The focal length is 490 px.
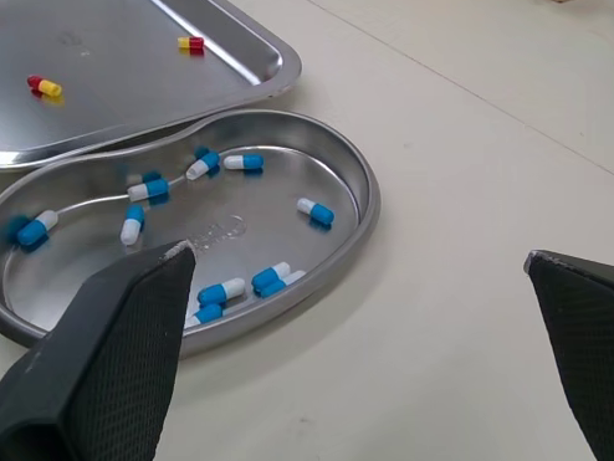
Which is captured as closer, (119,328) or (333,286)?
(119,328)

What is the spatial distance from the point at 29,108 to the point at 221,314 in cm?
19.5

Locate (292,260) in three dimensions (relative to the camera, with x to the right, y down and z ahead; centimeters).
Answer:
(-0.7, 1.4, 22.8)

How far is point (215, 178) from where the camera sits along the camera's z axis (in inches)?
10.25

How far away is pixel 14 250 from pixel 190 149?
3.67 inches

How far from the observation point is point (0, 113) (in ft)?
0.930

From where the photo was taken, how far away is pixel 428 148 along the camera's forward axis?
12.07 inches

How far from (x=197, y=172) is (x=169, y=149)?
18 millimetres

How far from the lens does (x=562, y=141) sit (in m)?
0.328

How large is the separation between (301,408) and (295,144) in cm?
15.2

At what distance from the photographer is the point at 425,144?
0.308 meters

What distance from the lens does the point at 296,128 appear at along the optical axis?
0.275 metres

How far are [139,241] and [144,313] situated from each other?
0.159 metres

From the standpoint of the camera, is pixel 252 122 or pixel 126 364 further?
pixel 252 122

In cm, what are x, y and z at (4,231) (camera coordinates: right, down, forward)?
(-12.4, 0.0, 20.2)

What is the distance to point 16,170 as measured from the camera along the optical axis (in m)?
0.225

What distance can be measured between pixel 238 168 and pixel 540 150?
0.201 meters

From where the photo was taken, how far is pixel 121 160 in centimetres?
23.2

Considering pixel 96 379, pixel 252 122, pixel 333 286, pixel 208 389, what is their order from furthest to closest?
1. pixel 252 122
2. pixel 333 286
3. pixel 208 389
4. pixel 96 379

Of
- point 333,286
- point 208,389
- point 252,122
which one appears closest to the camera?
point 208,389

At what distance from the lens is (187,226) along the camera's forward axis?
0.781 feet

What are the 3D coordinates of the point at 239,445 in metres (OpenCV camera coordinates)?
(-0.024, 0.076, 0.172)

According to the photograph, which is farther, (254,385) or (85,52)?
(85,52)
